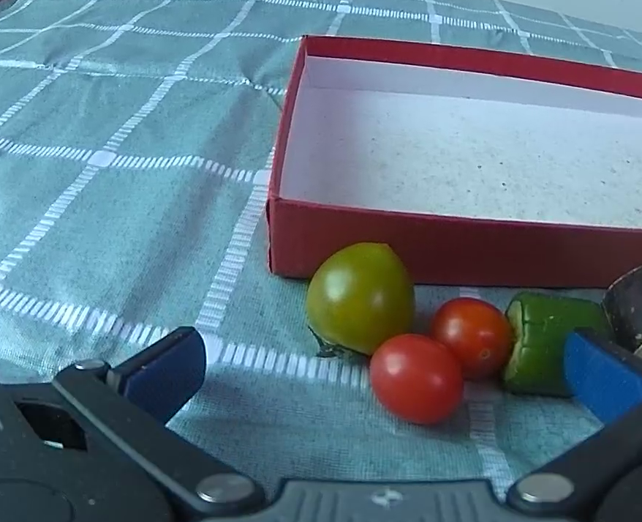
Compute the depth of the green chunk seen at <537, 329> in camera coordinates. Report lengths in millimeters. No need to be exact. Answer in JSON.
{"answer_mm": 153}

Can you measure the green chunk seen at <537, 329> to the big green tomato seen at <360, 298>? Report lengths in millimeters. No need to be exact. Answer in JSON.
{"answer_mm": 54}

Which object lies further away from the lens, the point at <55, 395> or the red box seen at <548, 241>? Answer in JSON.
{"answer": "red box seen at <548, 241>"}

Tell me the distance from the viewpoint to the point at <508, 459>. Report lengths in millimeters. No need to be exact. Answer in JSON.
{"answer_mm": 141}

